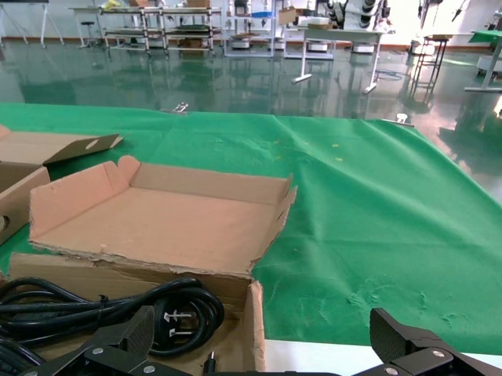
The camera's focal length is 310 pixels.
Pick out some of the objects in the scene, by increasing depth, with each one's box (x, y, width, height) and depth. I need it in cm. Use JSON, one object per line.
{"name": "black power cable", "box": [0, 277, 224, 80], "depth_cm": 24.7}
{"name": "brown cardboard box", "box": [10, 156, 286, 219], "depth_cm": 33.9}
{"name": "green tablecloth", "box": [0, 104, 502, 250], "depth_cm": 39.3}
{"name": "brown cardboard box", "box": [0, 125, 121, 119], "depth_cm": 48.4}
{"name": "white folding table", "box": [293, 28, 91, 65], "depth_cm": 267.8}
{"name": "brown cardboard box", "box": [278, 6, 18, 19], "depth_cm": 304.5}
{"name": "metal shelf rack", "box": [282, 27, 54, 33], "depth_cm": 406.7}
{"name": "metal shelf rack", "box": [222, 0, 55, 57], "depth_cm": 433.0}
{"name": "brown cardboard box", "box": [180, 38, 25, 18], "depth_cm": 453.5}
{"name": "metal shelf rack", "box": [100, 7, 121, 49], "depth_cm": 465.5}

